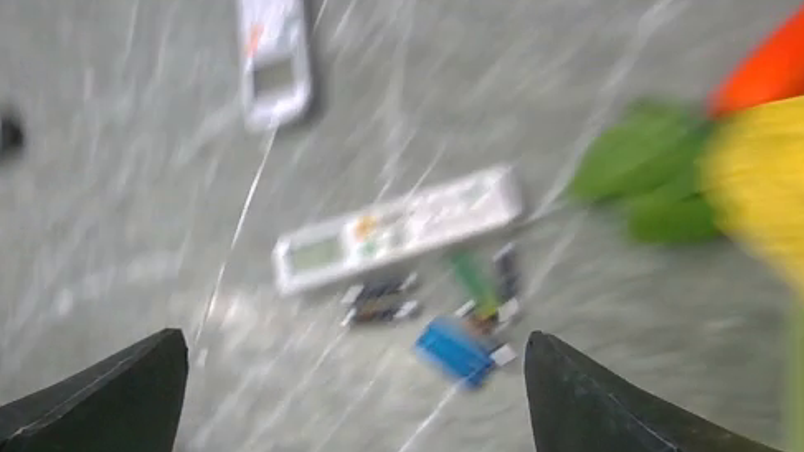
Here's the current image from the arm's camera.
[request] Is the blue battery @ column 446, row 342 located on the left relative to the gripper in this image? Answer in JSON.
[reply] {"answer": false}
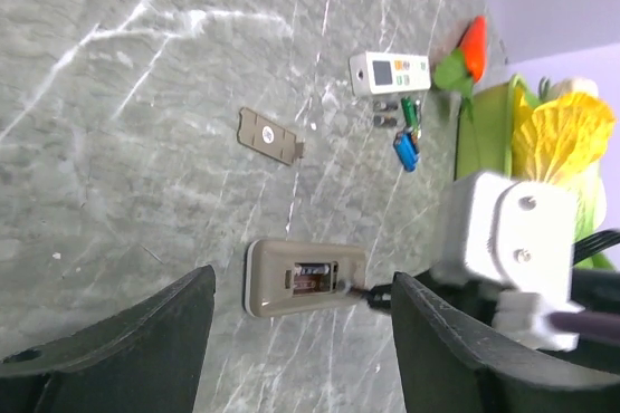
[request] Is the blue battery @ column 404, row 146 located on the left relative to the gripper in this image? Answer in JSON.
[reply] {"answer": false}
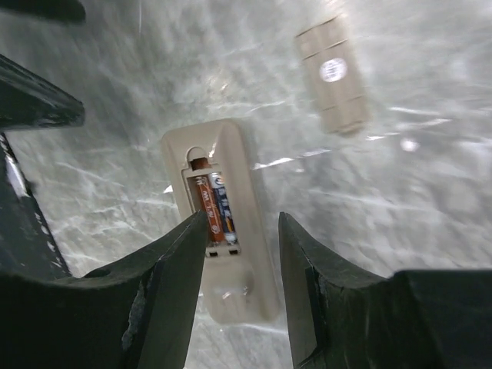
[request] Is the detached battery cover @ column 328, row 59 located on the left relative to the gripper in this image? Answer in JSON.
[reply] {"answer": false}
